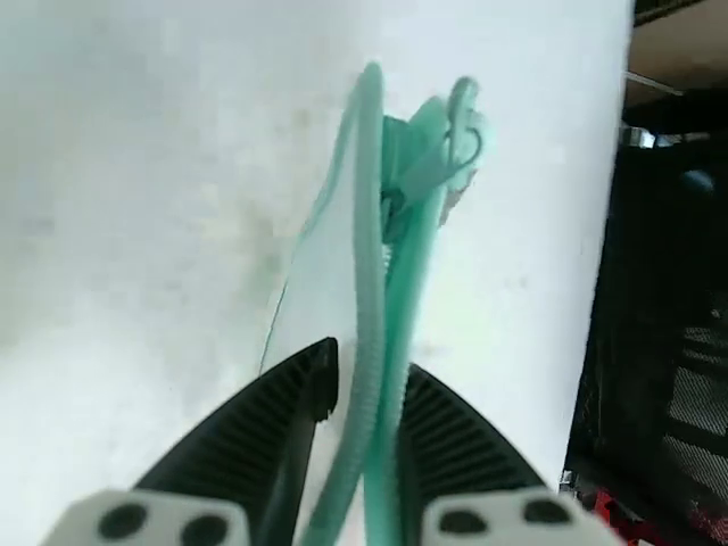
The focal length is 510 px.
**Question:** The spot at pixel (135, 231) and the spot at pixel (647, 281): how much farther off is the second one? (in mm) Digits only.
**Answer:** 316

**Question:** Of the spot at pixel (66, 472) and the translucent mint-green plastic pouch located at (366, 229), which sits deeper in the scene?
**Answer:** spot at pixel (66, 472)

**Question:** Can you tell how far the spot at pixel (256, 267) is from the camera? (in mm) Digits only.
**Answer:** 311

